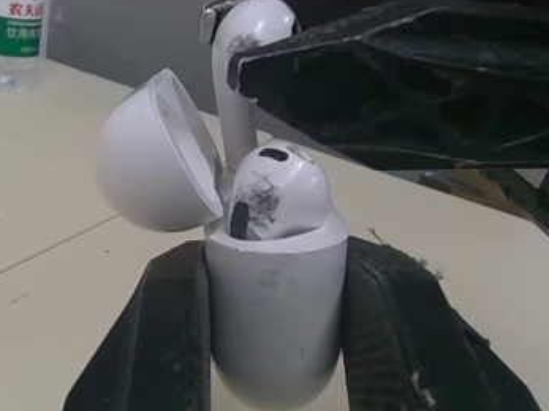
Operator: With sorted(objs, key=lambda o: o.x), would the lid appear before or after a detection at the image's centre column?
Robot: before
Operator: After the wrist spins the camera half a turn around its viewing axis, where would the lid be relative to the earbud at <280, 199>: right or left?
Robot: right
